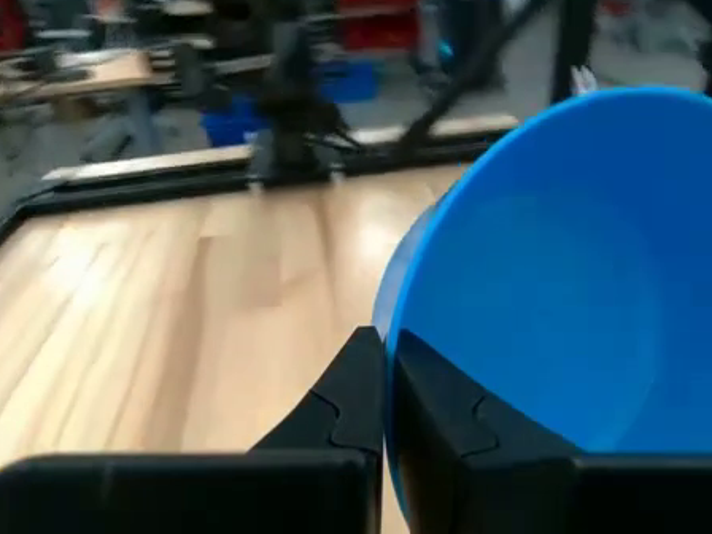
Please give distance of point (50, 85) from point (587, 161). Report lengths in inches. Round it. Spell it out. ninety-six inches
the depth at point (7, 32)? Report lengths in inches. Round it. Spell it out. one hundred twenty-three inches
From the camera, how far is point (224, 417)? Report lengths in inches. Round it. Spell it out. fourteen inches
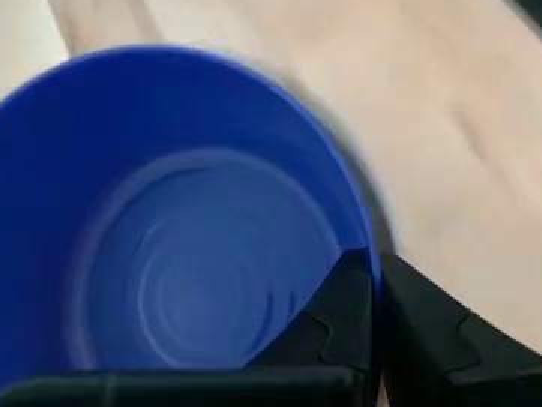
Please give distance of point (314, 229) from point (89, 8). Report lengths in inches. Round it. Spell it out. eight inches
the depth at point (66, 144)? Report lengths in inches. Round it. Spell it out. five inches
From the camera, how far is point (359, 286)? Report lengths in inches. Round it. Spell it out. three inches
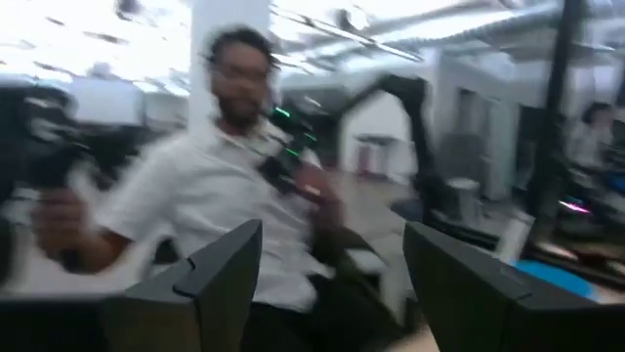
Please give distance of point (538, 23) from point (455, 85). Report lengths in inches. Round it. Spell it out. thirty-eight inches
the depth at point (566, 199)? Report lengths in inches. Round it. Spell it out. twenty-six inches
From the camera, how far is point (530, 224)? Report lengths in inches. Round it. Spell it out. twenty-six inches
